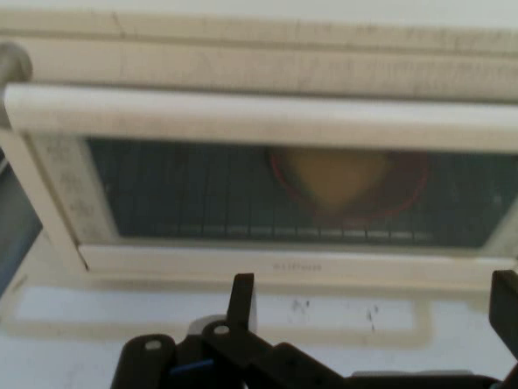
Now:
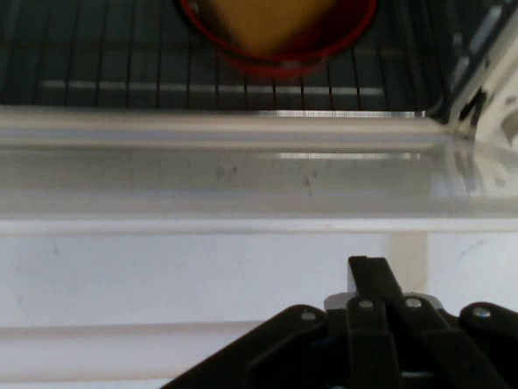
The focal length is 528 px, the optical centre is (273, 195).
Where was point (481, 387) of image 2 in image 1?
on the gripper
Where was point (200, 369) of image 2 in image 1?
on the gripper
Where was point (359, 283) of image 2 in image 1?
on the gripper
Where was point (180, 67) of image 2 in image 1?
[266, 212]
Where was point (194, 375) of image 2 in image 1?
on the gripper
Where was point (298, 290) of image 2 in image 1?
out of view
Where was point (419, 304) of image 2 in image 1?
on the gripper
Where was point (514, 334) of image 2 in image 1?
on the gripper
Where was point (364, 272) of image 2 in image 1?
on the gripper
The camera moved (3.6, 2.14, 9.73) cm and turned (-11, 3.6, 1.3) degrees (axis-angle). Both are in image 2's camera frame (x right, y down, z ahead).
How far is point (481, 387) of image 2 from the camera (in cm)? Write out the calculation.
Match in image 1: it moves with the camera, so can't triangulate
Depth by eye ≈ 9.6 cm
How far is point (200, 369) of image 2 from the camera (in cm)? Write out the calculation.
Match in image 1: it moves with the camera, so can't triangulate
Depth by eye ≈ 11.1 cm
